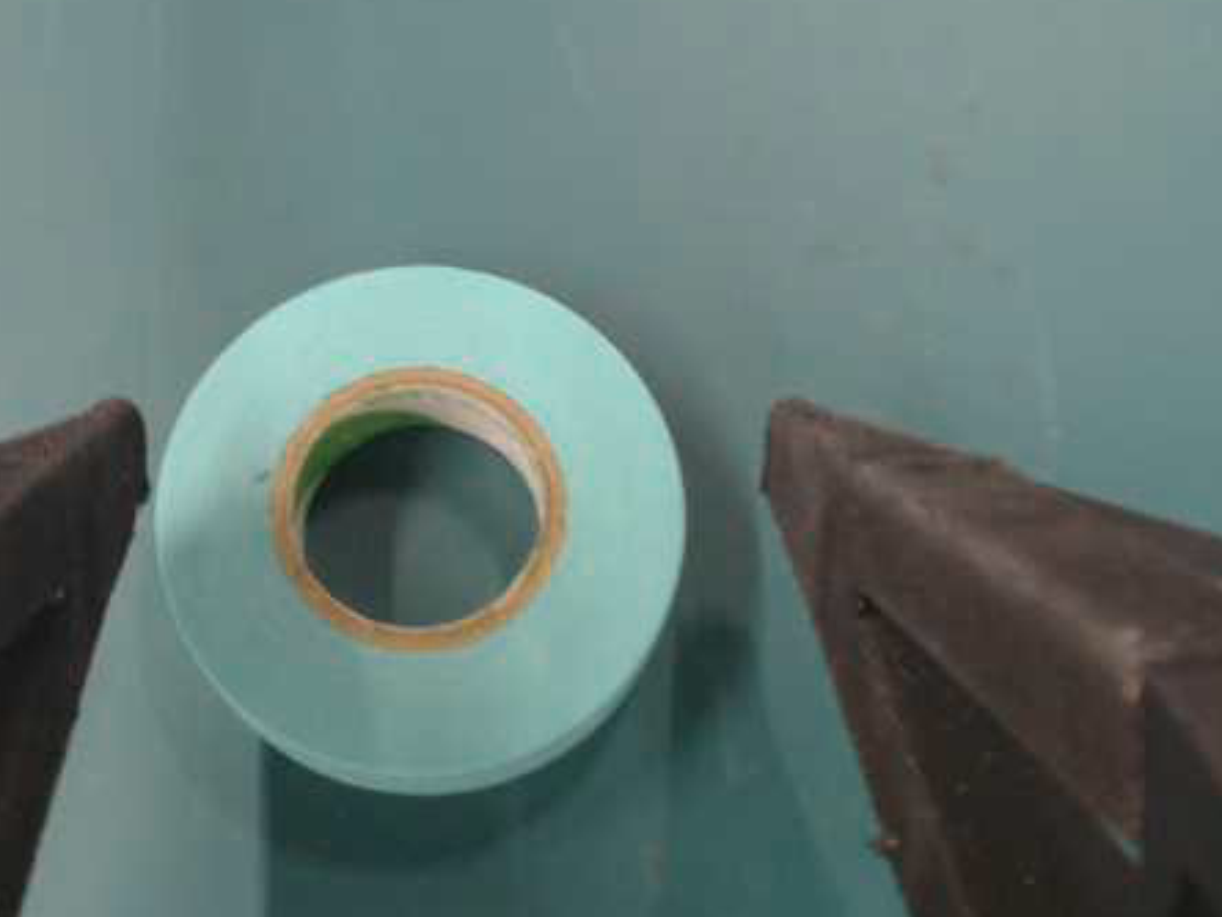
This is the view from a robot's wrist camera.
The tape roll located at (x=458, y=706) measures 5.4 cm across.
